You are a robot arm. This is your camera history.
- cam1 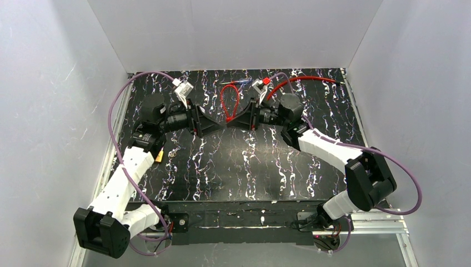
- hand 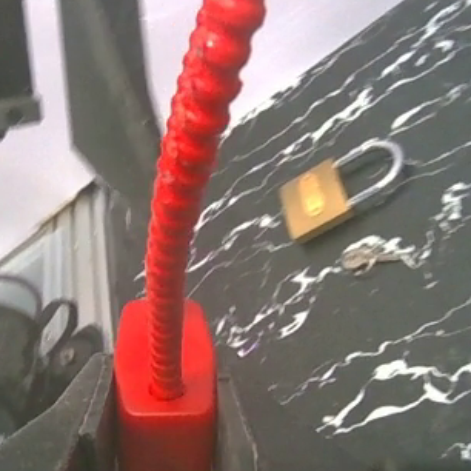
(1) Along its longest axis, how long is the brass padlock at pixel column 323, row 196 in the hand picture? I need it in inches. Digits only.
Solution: 4.0
